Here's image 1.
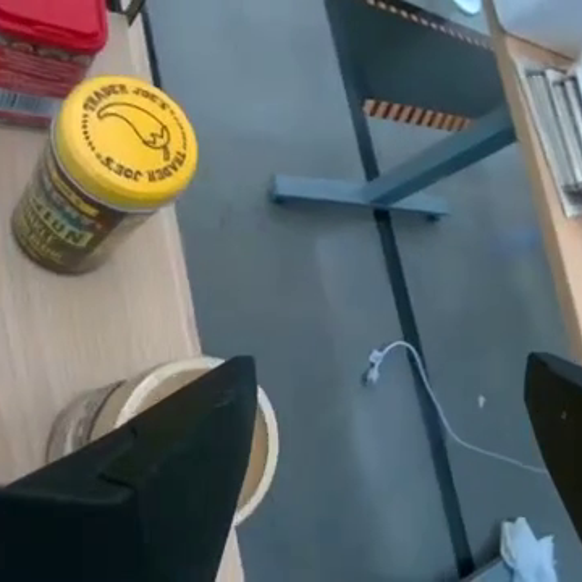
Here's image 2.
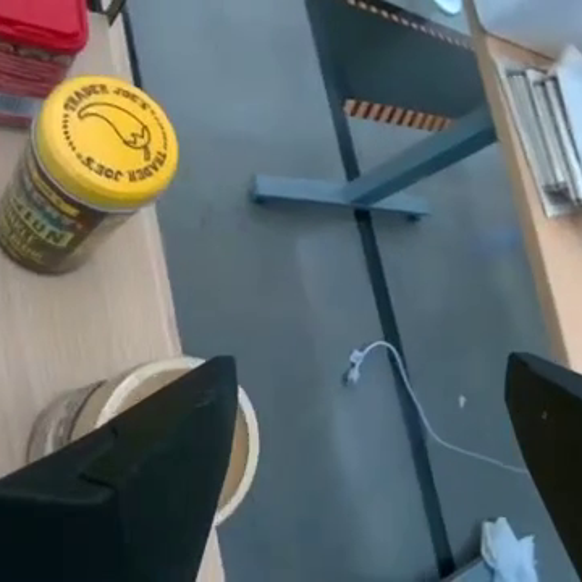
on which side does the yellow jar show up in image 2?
Left
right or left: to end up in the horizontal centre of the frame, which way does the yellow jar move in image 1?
Right
